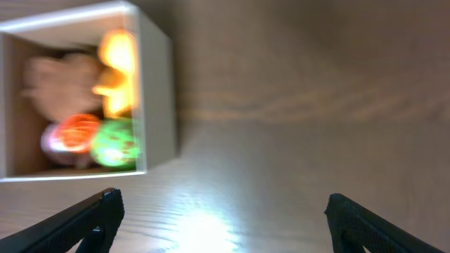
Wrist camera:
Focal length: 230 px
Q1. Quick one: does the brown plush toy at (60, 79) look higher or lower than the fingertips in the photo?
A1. higher

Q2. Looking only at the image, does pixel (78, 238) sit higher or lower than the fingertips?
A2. lower

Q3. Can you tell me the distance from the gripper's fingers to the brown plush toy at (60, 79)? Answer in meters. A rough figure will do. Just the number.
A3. 0.29

